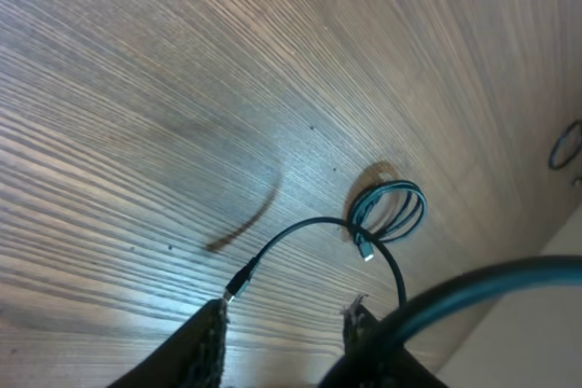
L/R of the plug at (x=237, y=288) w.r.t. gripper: Left.
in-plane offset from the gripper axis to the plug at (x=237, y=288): 5cm to the left, then 17cm down.
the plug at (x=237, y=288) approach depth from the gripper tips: 20cm.
